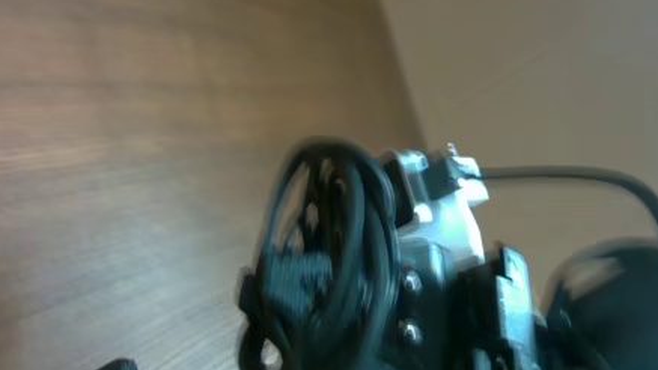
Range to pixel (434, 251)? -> 203 millimetres.
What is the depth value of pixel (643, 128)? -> 678 millimetres.
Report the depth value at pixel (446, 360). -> 184 millimetres.
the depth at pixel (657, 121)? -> 668 millimetres.
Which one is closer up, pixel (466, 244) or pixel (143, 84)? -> Pixel (466, 244).
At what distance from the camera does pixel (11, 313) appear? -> 270 millimetres.
